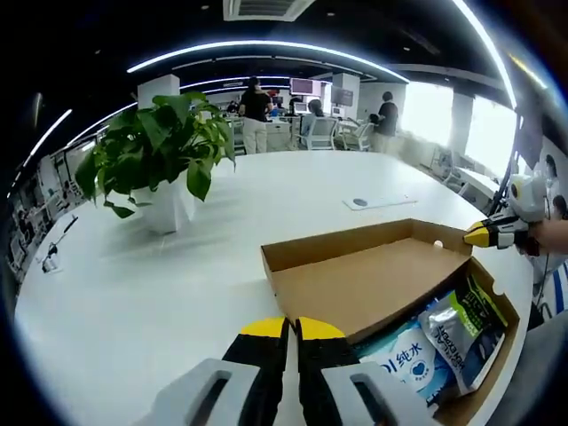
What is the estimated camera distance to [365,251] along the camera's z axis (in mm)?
296

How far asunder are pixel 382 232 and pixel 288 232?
17.9cm

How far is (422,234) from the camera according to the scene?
0.301 metres

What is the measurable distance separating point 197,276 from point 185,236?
12.3 cm

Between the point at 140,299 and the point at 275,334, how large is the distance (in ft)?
0.928

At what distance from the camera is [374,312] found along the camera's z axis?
0.148 m

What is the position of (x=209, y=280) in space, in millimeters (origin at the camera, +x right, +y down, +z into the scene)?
(-132, 79, 267)

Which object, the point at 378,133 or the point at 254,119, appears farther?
the point at 378,133

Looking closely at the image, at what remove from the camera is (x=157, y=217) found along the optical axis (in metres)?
0.324

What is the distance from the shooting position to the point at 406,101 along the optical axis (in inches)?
133.36

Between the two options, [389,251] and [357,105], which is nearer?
[389,251]

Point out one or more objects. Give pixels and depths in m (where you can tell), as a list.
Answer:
- flat socket strip [377,202]: 0.491 m
- potted green plant [160,160]: 0.234 m
- table [133,293]
- blue-and-white soft pack [404,355]: 0.137 m
- grey-green soft pouch [461,324]

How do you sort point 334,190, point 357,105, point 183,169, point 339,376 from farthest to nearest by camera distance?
point 357,105
point 334,190
point 183,169
point 339,376

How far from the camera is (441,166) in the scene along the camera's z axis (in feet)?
10.125

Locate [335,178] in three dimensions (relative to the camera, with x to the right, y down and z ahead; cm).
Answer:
(14.7, -17.9, 61.6)

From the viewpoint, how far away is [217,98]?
15.356 ft

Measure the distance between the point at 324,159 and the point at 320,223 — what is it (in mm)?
522

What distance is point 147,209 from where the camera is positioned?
0.299 metres
